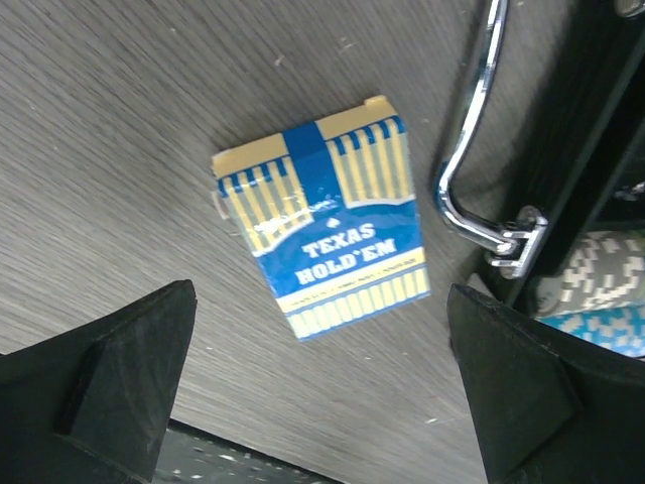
At what distance from the camera does the spot at pixel (412,105) appear in centimeters? Number only.
16.3
So how far away from us is the spot at pixel (380,200) in this picture in centimeters? Number only.
15.9
What's the depth of the spot at pixel (53,162) in this frame in centimeters? Number only.
14.7
